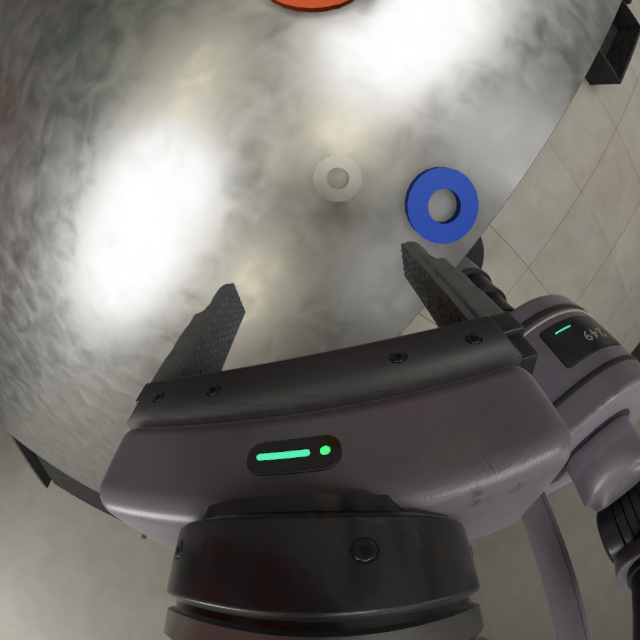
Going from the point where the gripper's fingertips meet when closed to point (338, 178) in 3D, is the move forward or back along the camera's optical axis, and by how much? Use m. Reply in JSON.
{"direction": "forward", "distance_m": 0.128}

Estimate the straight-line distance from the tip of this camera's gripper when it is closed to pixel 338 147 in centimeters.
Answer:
20.5

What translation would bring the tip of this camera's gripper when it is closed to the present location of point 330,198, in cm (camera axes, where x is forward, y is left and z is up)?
(12.9, -1.3, 11.4)

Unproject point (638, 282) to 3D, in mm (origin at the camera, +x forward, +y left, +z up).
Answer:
(1299, -2654, 312)

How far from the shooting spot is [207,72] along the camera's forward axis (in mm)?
232

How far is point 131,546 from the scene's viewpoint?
2056 millimetres

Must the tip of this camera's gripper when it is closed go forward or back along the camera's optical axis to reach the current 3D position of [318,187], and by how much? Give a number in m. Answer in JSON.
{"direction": "forward", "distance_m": 0.122}

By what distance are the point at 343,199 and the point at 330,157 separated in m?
0.052

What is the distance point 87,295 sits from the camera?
387mm

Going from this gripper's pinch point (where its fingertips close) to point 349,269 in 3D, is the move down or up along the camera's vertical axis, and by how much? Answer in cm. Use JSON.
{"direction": "up", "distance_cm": 4.0}

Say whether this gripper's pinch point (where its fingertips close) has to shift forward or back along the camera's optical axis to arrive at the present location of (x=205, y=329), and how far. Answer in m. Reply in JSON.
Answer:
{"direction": "back", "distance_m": 0.049}

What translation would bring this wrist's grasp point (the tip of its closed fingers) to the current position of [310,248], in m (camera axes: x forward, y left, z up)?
(0.175, 0.012, 0.065)

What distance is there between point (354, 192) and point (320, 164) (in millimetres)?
51

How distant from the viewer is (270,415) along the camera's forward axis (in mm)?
64

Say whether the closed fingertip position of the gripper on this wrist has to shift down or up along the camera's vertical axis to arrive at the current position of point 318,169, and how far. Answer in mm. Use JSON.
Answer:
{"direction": "up", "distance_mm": 143}

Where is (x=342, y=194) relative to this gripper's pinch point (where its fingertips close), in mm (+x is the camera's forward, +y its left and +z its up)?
(126, -27, 119)

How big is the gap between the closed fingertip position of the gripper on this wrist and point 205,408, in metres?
0.129

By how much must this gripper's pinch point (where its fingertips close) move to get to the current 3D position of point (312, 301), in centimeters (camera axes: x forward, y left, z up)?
(21.6, 1.0, -0.1)

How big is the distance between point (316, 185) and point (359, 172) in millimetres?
52

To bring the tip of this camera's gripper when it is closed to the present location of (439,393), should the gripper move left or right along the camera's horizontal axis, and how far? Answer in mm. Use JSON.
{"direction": "right", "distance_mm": 25}
